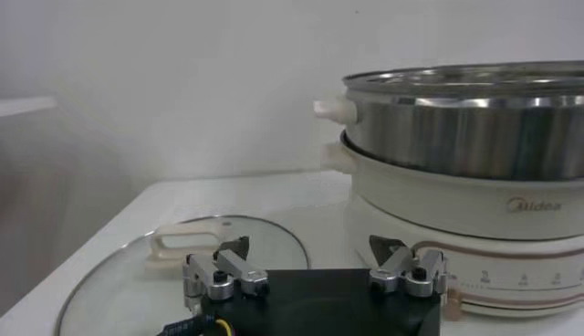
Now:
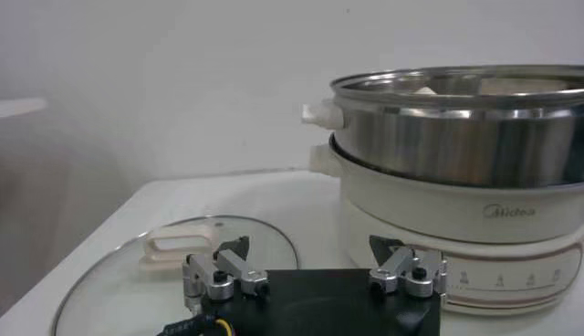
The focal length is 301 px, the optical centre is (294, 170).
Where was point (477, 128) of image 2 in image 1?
[497, 117]
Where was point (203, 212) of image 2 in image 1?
[210, 212]
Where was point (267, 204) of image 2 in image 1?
[275, 204]
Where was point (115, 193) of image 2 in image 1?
[121, 193]
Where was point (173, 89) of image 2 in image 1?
[181, 89]
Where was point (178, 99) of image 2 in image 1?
[186, 100]
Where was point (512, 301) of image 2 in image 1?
[535, 302]
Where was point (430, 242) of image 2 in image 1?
[447, 239]
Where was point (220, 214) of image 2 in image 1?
[227, 213]
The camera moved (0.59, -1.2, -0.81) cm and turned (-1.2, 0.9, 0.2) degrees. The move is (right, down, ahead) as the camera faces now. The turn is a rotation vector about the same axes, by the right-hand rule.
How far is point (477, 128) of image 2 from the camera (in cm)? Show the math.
In image 1: (497, 117)
Lens distortion: small
Corrected for the turn = (497, 117) rotated by (1.2, -0.9, -0.2) degrees = (491, 110)
Disparity in y = 110 - 128 = -18 px
Pixels from centre = 110 - 170 = -60 px
Depth = (focal length * move down - pixels from centre * move ahead) / disparity = (301 * (-1.2) - (-60) * (-0.81)) / (-18) = (-361.2 - 48.6) / (-18) = -409.8 / (-18) = 22.8 cm
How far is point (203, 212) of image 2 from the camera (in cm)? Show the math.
In image 1: (210, 212)
Lens distortion: small
Corrected for the turn = (210, 212) rotated by (1.2, -0.9, -0.2) degrees = (205, 206)
Disparity in y = 206 - 212 = -6 px, too small to triangulate
Depth ≈ 54.2 cm
